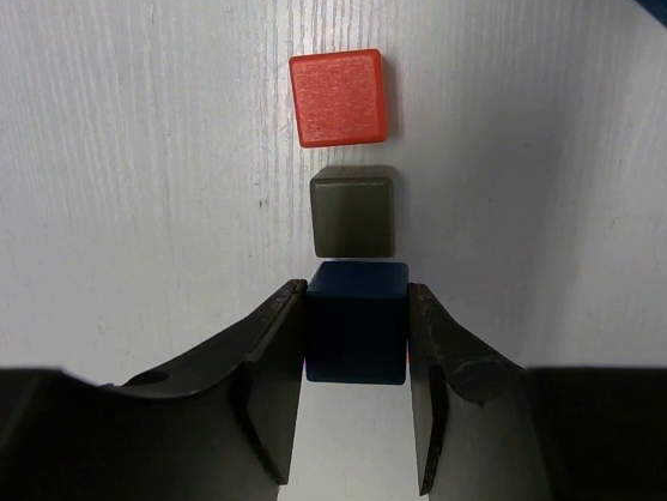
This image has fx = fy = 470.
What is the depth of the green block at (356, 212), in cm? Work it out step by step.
Real span ≈ 2.9 cm
Edges: (311, 212), (393, 212)
Span in pixels = 393 - 311 = 82 px
Depth = focal length × real span / span in pixels = 470 × 2.9 / 82 = 16.6 cm
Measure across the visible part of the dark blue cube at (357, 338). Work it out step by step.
Real span ≈ 3.7 cm
Edges: (357, 263), (357, 382)
Span in pixels = 382 - 263 = 119 px
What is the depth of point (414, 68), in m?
0.177
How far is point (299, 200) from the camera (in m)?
0.196
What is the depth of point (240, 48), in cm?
17.9
